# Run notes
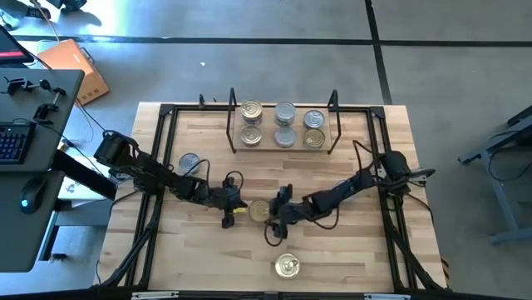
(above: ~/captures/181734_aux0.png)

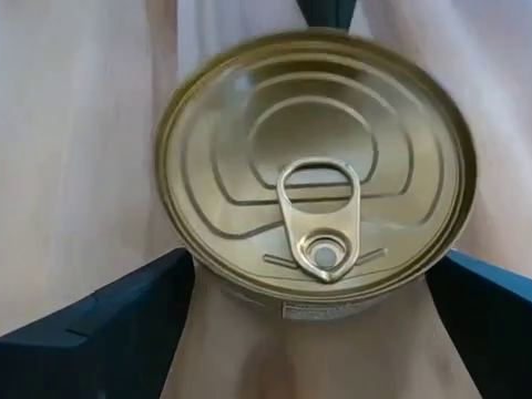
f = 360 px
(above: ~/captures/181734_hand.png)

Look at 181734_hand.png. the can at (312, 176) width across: 7.8 cm
